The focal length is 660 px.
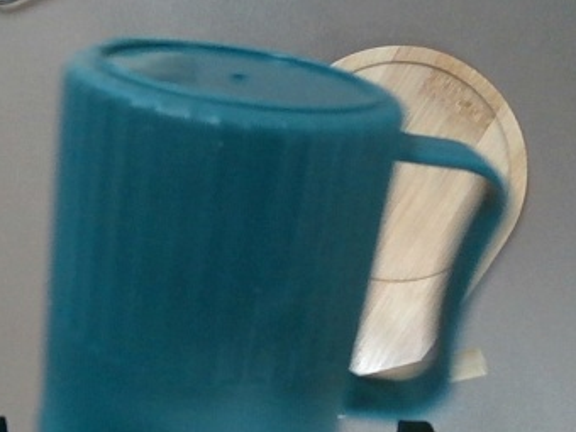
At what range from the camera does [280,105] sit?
0.137 metres

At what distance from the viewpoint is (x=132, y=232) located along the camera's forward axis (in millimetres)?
125

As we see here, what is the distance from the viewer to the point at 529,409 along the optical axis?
374 millimetres

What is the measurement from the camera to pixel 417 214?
0.366 metres

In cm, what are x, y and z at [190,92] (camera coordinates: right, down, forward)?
(-1.8, -2.3, 12.1)

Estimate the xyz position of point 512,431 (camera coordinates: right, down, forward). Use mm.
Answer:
(125, 120, 375)

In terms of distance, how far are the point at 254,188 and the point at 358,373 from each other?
0.874 feet

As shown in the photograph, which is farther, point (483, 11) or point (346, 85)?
point (483, 11)

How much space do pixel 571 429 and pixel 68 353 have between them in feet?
1.056

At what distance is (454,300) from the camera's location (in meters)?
0.369

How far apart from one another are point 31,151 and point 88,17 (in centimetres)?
8.9

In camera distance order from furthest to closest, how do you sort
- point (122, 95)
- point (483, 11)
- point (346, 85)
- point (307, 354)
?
point (483, 11), point (346, 85), point (307, 354), point (122, 95)

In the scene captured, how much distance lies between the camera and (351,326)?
0.500 ft

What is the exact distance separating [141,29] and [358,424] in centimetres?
26.4

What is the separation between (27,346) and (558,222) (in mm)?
320

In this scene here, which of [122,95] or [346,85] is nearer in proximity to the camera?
[122,95]

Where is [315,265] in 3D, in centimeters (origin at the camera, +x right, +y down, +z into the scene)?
(0.5, 1.0, 13.4)

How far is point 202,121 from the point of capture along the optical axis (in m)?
0.117

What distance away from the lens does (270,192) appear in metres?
0.123

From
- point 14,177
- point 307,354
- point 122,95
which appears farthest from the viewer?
point 14,177

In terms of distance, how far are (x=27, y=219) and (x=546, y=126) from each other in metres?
0.307

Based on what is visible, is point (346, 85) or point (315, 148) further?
point (346, 85)

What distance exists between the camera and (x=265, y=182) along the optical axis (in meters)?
0.122
